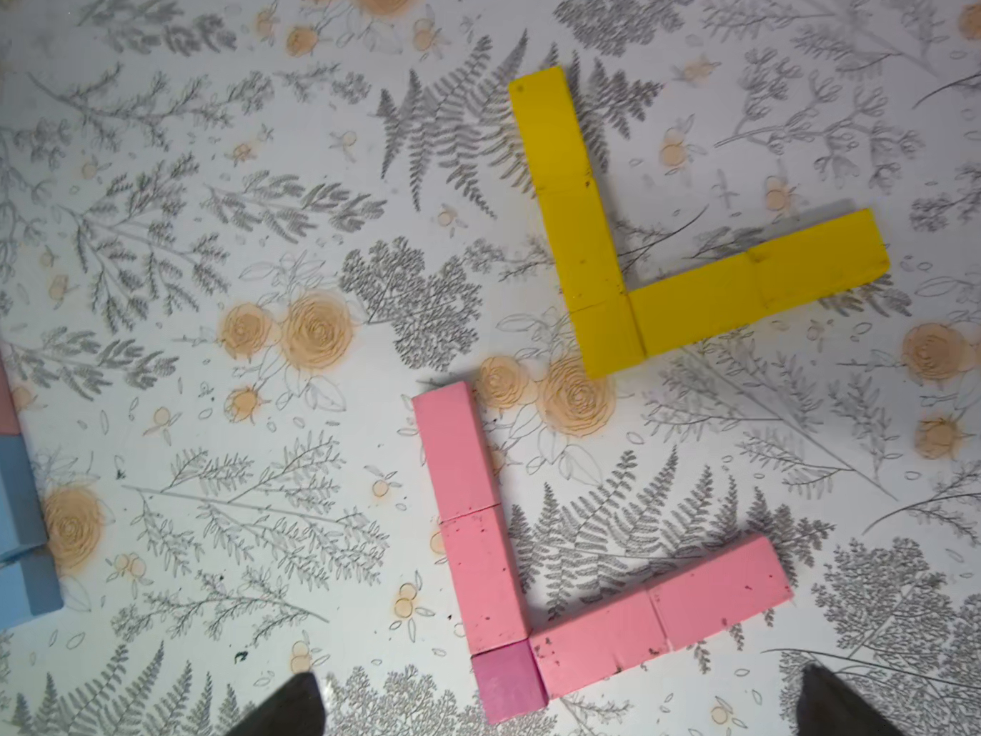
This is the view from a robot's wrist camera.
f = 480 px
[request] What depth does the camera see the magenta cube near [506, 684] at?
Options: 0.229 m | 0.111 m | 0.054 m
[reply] 0.229 m
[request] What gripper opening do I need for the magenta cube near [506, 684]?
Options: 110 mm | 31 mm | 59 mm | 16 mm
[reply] 31 mm
